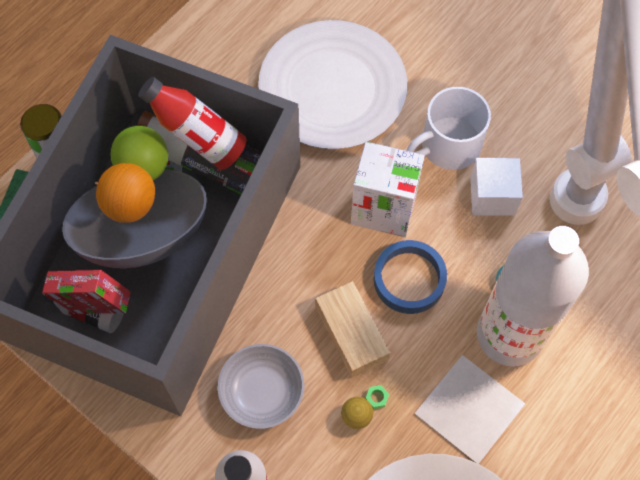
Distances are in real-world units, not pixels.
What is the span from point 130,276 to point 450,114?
19.45 inches

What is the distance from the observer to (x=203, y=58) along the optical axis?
1.494 meters

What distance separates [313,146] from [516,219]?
0.297m

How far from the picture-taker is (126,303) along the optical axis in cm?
126.6

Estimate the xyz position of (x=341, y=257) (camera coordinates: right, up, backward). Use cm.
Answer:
(2.9, -2.3, -137.3)

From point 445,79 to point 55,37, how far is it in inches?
49.84

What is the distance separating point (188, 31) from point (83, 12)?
1.041m

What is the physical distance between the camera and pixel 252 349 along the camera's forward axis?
1300 millimetres

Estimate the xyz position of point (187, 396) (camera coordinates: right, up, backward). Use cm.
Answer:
(-16.5, -19.4, -128.1)

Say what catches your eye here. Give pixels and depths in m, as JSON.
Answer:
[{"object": "nut", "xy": [382, 392], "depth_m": 1.291}, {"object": "bottle", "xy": [532, 295], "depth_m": 1.098}]

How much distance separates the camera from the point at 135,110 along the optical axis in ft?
4.754

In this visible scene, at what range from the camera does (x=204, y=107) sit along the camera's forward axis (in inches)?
50.30

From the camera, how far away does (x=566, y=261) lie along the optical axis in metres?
1.062

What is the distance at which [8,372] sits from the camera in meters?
2.113

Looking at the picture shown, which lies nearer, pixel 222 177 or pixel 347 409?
pixel 347 409

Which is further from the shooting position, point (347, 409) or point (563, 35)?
point (563, 35)

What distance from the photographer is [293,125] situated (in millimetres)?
1287

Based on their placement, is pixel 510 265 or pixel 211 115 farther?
pixel 211 115
